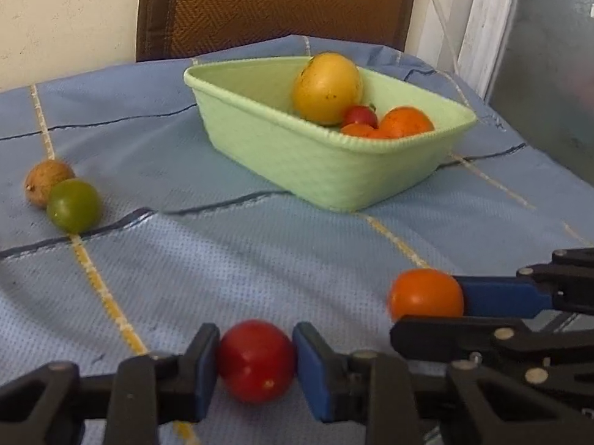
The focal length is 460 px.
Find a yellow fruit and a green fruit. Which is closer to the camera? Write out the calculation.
Yellow fruit: pixel (328, 85), depth ~ 34.1 cm
Green fruit: pixel (73, 201), depth ~ 20.8 cm
Comparison: 20.8 < 34.1
Closer: green fruit
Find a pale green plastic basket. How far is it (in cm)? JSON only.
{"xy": [249, 118], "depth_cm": 26.0}
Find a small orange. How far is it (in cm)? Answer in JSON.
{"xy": [405, 121], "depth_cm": 28.8}
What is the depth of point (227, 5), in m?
0.432
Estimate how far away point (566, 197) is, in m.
0.339
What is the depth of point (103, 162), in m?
0.282
